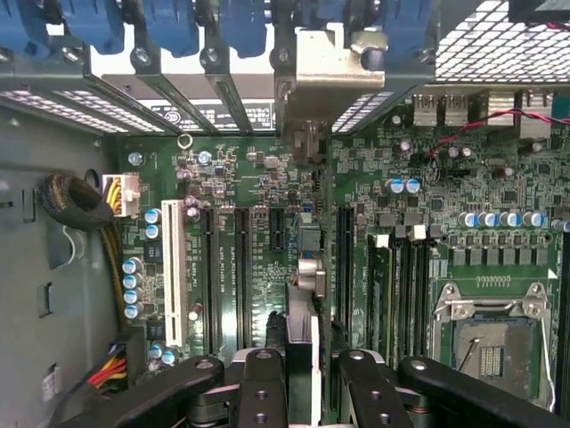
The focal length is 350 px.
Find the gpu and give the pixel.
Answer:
(308, 267)

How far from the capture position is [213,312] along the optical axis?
21.4 cm

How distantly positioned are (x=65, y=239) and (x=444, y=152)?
209 mm

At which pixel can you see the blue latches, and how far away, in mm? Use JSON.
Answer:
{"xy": [169, 26], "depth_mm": 88}

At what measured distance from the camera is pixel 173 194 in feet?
0.69

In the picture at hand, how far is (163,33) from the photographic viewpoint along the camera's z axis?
0.09 m

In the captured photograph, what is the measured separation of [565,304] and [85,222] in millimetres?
279

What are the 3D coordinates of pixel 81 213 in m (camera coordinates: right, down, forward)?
(-0.090, -0.002, 0.154)

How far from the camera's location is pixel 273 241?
0.21 m

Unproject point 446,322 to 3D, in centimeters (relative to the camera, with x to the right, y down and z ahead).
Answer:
(10.2, 6.5, 21.9)

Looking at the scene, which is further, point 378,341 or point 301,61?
point 378,341

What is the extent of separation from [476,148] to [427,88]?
0.193 ft

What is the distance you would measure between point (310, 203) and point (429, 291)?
93mm

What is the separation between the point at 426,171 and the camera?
21.3 cm

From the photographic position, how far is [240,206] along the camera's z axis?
8.39 inches

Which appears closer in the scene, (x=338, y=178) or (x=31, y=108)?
(x=31, y=108)

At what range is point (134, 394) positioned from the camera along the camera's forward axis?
84 millimetres

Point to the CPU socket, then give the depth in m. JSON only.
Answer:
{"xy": [490, 348], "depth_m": 0.220}

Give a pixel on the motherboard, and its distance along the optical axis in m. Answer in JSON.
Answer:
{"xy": [223, 169], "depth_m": 0.211}

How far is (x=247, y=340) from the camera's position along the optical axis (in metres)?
0.22

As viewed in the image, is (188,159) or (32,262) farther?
(188,159)
